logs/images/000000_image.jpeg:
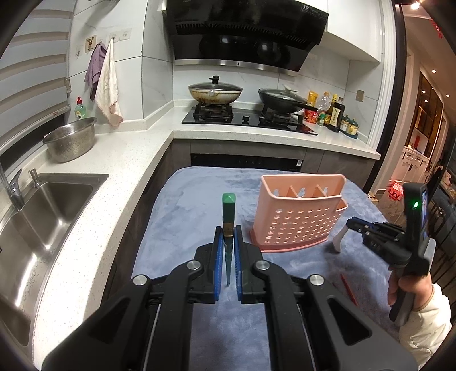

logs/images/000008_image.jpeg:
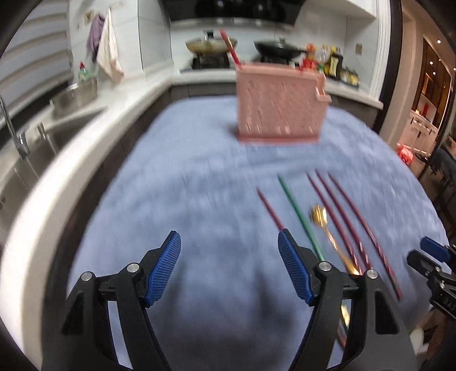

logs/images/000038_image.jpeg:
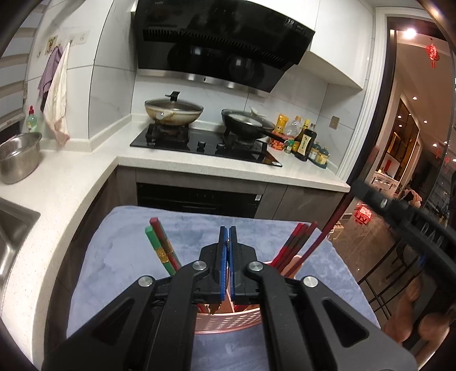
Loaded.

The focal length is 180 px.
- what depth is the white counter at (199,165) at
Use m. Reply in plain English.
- Its depth is about 0.684m.
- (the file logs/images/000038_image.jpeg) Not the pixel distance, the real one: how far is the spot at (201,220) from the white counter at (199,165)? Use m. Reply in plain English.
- The distance is about 0.264m.
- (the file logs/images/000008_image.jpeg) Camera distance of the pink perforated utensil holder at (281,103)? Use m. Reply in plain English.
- Estimated at 0.270m.
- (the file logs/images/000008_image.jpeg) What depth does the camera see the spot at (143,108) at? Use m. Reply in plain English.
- Approximately 0.465m.
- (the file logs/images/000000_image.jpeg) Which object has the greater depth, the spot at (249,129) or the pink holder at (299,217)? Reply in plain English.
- I'd go with the spot at (249,129).
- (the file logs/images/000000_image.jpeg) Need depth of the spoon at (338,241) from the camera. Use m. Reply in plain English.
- Around 0.301m.
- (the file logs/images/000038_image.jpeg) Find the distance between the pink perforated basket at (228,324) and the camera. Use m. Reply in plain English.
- Looks like 0.201m.
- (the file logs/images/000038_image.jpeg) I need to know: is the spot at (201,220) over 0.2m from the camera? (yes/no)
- Yes.
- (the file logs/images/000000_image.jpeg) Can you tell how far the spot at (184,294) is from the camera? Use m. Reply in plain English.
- Looks like 0.052m.
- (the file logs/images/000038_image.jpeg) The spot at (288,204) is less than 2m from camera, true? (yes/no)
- Yes.
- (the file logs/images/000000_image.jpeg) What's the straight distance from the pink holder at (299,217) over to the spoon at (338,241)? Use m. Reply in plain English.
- Estimated: 0.132m.
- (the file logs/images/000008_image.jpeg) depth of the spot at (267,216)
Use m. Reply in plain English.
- About 0.208m from the camera.
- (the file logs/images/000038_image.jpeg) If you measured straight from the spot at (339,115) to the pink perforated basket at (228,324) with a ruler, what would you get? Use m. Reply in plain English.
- It's about 1.392m.
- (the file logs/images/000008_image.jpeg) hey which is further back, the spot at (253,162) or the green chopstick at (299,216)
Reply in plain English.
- The spot at (253,162) sits farther back.
